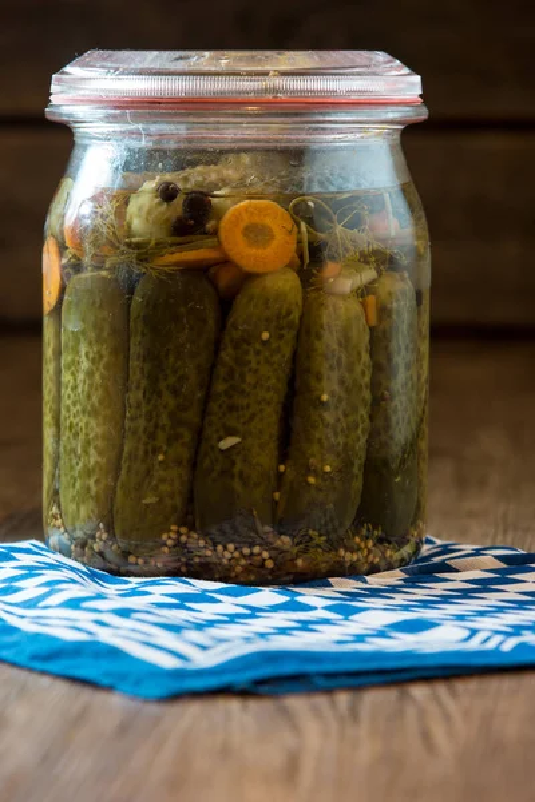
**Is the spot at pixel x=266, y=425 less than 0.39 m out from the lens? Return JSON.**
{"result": false}

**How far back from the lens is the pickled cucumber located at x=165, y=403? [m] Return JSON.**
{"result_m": 0.610}

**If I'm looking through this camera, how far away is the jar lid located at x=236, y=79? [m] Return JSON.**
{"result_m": 0.615}

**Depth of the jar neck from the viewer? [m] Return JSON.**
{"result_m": 0.621}

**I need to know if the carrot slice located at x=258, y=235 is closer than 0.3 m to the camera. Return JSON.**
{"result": false}

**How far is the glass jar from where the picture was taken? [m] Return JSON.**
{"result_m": 0.605}

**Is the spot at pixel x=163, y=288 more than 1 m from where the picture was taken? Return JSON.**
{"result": false}

